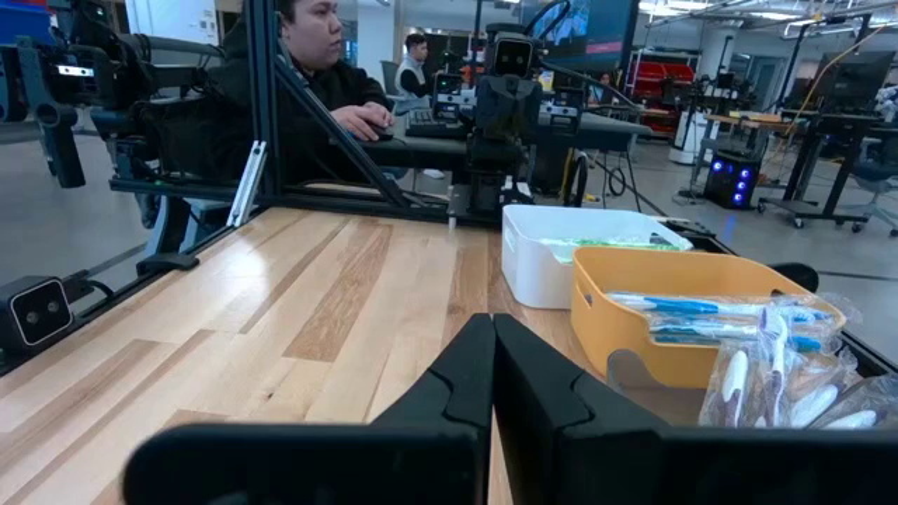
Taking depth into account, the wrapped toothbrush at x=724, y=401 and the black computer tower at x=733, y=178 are two hundred inches apart.
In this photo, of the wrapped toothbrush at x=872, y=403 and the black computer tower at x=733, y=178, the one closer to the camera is the wrapped toothbrush.
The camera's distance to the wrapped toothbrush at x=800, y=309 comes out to fourteen inches.
